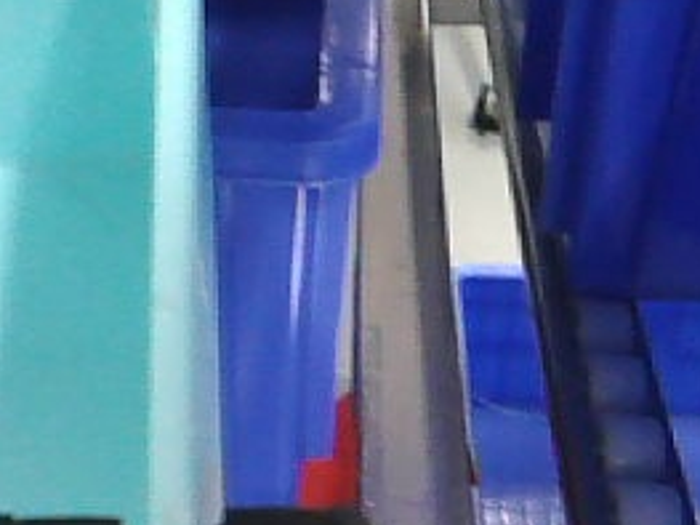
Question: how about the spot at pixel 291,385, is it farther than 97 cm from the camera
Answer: No.

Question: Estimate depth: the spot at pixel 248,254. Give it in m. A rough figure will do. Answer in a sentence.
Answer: From the lens, the spot at pixel 248,254 is about 0.36 m away.

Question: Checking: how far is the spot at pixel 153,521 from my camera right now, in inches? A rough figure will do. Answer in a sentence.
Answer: The z-distance from the camera to the spot at pixel 153,521 is 4 in.

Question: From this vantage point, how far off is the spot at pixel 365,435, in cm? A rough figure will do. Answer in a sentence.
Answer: Looking through the camera, the spot at pixel 365,435 is about 48 cm away.

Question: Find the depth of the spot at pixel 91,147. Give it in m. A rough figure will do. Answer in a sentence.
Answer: From where the picture was taken, the spot at pixel 91,147 is about 0.23 m away.

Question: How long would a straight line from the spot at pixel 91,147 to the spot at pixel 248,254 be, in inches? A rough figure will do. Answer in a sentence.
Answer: As the crow flies, the spot at pixel 91,147 to the spot at pixel 248,254 is 5 in.

